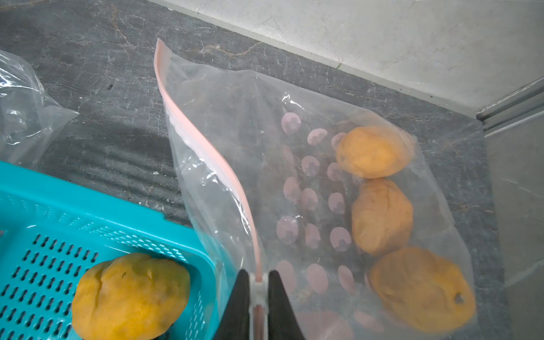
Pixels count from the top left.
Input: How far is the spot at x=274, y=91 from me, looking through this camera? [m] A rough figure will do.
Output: It's 0.30 m away.
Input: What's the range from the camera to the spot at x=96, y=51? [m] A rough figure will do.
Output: It's about 0.28 m away.
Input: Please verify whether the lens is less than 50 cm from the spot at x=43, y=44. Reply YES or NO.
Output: YES
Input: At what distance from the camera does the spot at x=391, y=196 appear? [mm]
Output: 234 mm, roughly.
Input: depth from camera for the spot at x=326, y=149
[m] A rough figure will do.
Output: The spot at x=326, y=149 sits about 0.28 m away.
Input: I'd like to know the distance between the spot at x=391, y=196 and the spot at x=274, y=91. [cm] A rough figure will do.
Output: The distance is about 21 cm.
